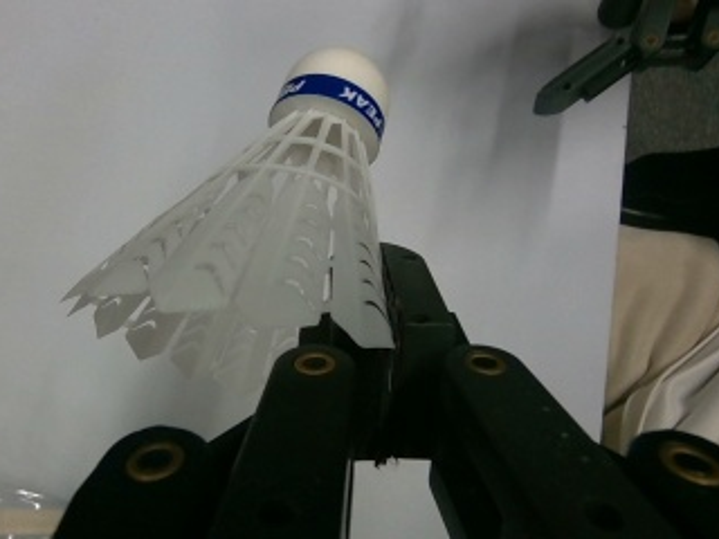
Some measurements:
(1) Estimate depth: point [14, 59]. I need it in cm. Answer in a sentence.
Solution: The depth is 32.4 centimeters.
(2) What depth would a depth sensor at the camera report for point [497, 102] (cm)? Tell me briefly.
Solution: Close to 32.2 centimeters.
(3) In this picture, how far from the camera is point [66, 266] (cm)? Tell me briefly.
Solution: Looks like 28.1 centimeters.
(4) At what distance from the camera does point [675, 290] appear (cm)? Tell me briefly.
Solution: 33.8 centimeters from the camera.
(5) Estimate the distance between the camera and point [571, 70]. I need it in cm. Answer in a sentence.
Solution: It's 22.4 centimeters away.
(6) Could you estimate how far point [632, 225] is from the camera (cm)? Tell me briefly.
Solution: Close to 38.2 centimeters.
